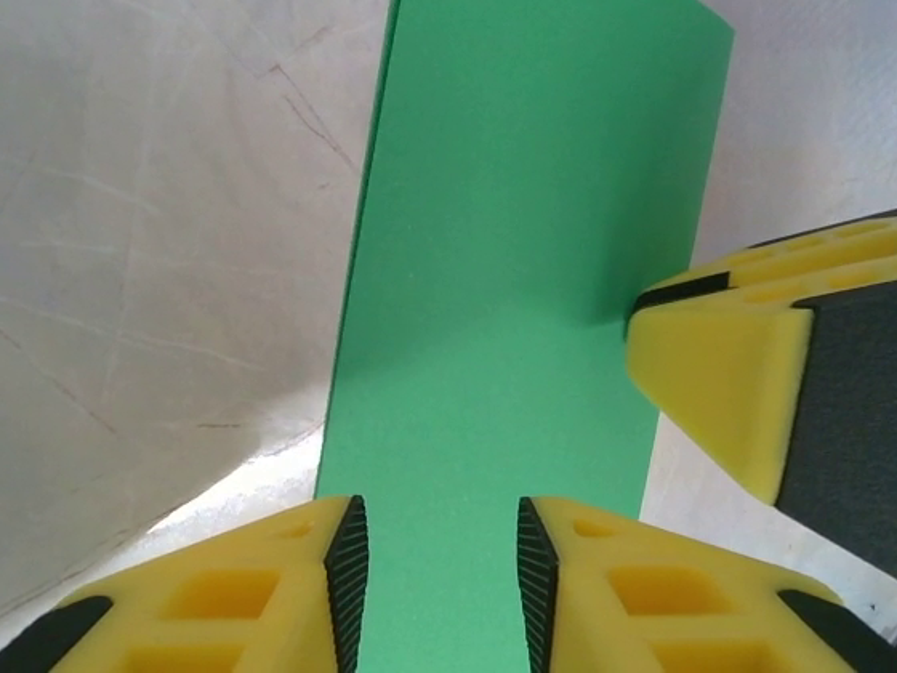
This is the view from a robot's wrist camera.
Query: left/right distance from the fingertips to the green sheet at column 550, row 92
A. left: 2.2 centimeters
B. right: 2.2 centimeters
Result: B. right: 2.2 centimeters
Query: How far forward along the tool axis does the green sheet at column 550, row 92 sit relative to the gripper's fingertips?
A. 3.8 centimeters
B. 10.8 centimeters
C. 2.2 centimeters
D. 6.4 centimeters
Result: D. 6.4 centimeters
